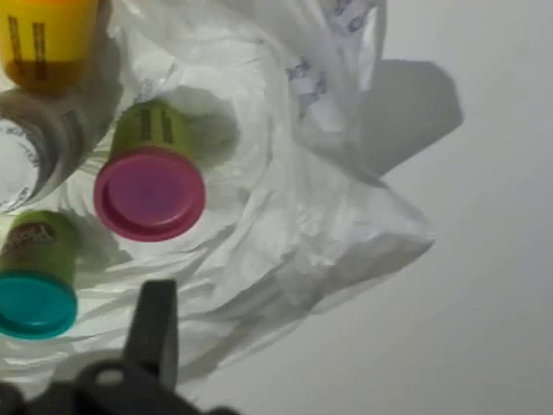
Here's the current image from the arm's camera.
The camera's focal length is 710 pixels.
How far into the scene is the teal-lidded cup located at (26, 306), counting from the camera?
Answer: The depth is 36.1 cm.
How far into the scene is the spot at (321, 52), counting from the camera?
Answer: The depth is 29.2 cm.
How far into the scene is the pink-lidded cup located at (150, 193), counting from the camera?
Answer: The depth is 32.0 cm.
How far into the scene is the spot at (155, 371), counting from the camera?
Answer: The depth is 12.5 cm.
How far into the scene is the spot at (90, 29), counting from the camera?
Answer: The depth is 29.0 cm.
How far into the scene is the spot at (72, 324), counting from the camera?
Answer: The depth is 40.6 cm.
